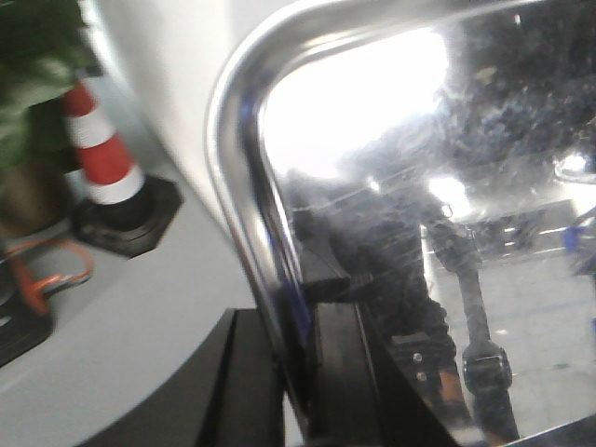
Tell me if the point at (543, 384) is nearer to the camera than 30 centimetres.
Yes.
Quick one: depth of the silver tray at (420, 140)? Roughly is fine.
14 centimetres or so.
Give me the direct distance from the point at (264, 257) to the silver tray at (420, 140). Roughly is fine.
Just about 6 centimetres.
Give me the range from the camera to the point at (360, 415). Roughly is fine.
The camera is 7 centimetres from the point at (360, 415).
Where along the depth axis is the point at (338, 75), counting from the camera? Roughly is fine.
I'd say 14 centimetres.
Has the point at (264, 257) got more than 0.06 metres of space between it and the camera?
Yes.
